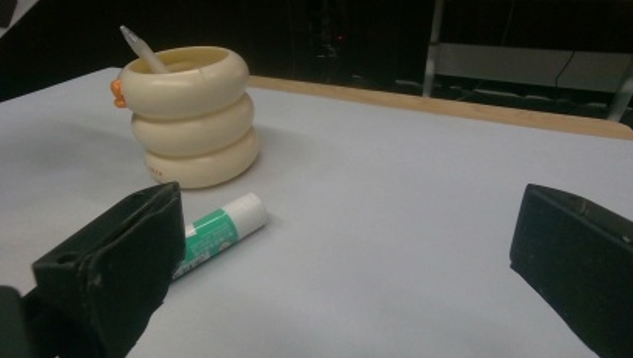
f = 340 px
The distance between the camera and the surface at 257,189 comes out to 28.4 centimetres.
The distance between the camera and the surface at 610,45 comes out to 136.6 centimetres.
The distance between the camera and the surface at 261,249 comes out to 22.7 centimetres.
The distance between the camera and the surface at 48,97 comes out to 50.4 centimetres.
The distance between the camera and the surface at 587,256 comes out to 6.9 centimetres.
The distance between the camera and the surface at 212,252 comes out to 21.4 centimetres.
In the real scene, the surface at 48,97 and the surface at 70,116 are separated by 11.3 centimetres, point to point.
